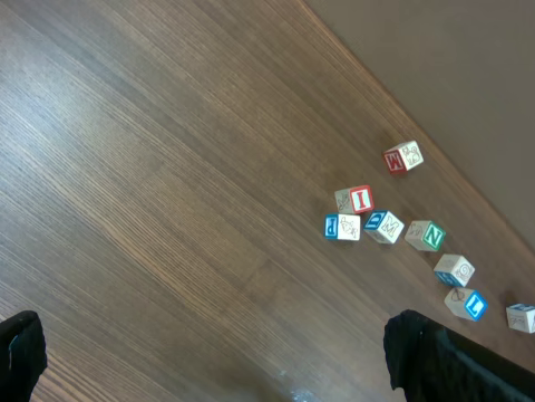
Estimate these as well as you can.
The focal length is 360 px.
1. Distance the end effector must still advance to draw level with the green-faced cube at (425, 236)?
32.5 cm.
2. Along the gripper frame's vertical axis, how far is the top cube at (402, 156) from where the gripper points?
Down 7.8 cm.
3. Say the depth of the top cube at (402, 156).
45.9 cm.
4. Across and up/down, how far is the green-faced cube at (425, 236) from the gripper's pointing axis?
Right 25.9 cm and down 17.0 cm.
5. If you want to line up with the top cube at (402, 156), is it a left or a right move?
Right.
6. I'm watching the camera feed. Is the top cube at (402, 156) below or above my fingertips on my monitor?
Above.
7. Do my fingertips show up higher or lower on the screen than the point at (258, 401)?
Higher.
